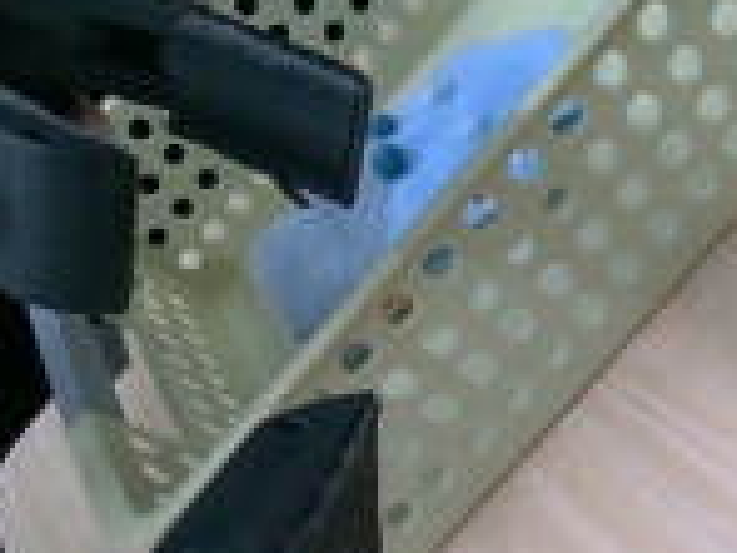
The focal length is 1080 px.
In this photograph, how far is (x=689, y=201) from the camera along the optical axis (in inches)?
11.01

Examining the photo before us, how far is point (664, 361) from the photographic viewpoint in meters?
0.286

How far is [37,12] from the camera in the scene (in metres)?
0.220

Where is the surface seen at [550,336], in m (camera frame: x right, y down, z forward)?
(0.048, 0.016, 0.283)

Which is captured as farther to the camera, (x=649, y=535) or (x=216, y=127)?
(x=649, y=535)

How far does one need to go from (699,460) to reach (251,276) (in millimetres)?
239

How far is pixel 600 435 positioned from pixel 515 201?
0.074 meters

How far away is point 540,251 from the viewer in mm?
267

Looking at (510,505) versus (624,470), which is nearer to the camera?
(624,470)

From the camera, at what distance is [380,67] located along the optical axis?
44.9 cm

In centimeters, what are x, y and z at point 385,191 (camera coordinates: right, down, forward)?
(0.8, -2.8, 37.2)

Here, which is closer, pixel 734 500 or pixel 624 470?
pixel 734 500

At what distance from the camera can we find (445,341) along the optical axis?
0.269m

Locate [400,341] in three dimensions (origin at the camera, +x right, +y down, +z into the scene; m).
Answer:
(0.009, 0.016, 0.261)

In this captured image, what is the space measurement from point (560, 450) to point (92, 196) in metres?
0.181

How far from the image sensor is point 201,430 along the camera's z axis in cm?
35.2

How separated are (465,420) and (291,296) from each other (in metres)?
0.109

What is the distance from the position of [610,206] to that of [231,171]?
20.8 centimetres

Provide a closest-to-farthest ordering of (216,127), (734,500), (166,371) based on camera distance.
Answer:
(216,127) < (734,500) < (166,371)

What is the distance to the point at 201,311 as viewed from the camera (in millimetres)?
447

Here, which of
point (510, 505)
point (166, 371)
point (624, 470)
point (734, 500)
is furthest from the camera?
point (166, 371)

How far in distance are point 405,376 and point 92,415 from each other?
0.091 metres

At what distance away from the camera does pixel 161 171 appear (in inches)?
17.25
